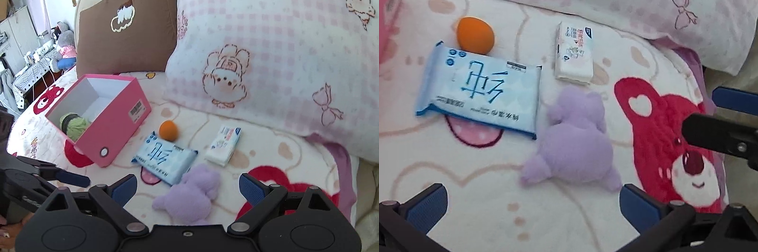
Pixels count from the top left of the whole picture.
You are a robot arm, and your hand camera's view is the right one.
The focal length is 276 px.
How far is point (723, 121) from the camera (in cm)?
12.4
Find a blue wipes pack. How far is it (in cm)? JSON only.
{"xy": [479, 90], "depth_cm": 26.8}
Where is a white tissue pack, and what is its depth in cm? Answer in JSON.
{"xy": [574, 53], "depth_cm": 32.3}
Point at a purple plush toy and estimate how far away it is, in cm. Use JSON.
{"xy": [574, 144], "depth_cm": 26.0}
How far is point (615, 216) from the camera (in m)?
0.273
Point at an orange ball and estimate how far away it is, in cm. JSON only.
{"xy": [475, 34], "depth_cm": 27.5}
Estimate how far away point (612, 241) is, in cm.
26.1
